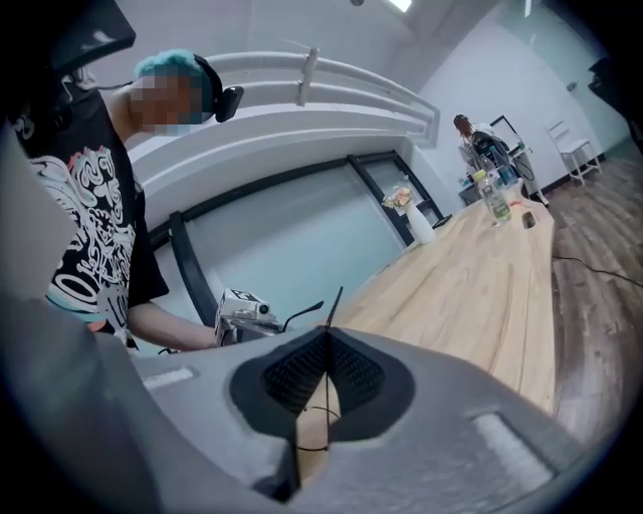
which is deeper point (360, 237) or the white vase I'd go with point (360, 237).
In three-dimensional space, how far apart are point (228, 160) and point (370, 163)? ~1.6 metres
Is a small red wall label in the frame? no
